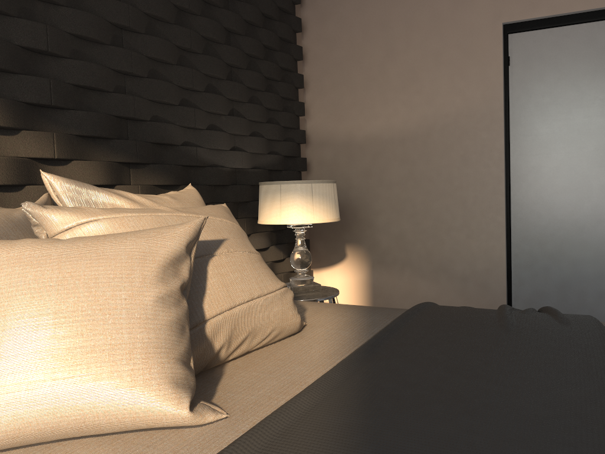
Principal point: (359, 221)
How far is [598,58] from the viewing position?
3.19m

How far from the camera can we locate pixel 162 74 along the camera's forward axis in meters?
2.53

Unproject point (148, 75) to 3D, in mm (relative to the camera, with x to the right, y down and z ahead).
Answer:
(-987, -683, 2424)

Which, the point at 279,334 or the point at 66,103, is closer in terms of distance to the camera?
the point at 279,334

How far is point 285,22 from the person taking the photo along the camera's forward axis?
142 inches

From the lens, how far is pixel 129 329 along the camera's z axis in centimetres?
93

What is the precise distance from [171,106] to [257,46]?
0.88 metres

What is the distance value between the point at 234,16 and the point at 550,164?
2143 millimetres

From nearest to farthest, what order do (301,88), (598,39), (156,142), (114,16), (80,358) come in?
(80,358) < (114,16) < (156,142) < (598,39) < (301,88)

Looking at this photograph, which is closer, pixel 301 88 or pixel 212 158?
pixel 212 158

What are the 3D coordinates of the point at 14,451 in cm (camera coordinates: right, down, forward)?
(-59, 39, 88)

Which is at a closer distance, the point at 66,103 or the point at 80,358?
the point at 80,358

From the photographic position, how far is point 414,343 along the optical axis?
1361mm

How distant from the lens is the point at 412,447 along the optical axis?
0.82 meters

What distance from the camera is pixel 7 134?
1833 millimetres

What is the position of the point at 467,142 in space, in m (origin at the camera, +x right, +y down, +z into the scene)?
(0.72, -0.53, 3.49)

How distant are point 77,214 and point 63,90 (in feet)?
3.37

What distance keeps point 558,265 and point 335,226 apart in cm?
159

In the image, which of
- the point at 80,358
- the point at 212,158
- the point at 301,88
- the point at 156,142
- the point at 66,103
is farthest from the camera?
the point at 301,88

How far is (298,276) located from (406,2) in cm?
205

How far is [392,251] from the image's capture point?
3.75m

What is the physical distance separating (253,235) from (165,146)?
33.5 inches

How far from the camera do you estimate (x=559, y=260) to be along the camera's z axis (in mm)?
3353
